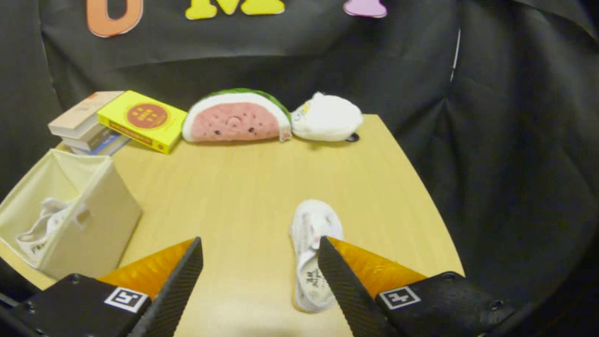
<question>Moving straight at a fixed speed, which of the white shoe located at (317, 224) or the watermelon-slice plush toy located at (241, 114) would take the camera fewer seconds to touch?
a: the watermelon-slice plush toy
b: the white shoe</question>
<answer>b</answer>
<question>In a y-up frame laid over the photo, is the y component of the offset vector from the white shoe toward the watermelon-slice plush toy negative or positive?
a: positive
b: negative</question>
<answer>a</answer>
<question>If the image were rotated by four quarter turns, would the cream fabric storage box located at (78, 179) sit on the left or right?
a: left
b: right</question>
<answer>a</answer>
